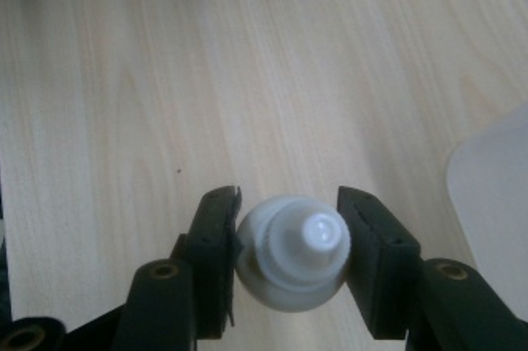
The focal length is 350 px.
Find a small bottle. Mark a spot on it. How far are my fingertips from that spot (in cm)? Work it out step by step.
Where the fingertips would meet: at (281, 210), depth ≈ 11.2 cm
Small bottle: at (293, 231), depth ≈ 7.6 cm
Forward = object depth - fingertip depth = 7.6 - 11.2 = -3.6 cm
Right of the fingertips ≈ 0.0 cm
Down from the fingertips ≈ 0.2 cm
Distance = sqrt(forward^2 + right^2 + down^2) = sqrt((-3.6)^2 + 0.0^2 + 0.2^2) = 3.6 cm
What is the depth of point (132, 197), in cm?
16.5
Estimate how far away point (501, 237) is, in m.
0.169
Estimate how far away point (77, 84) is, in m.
0.177
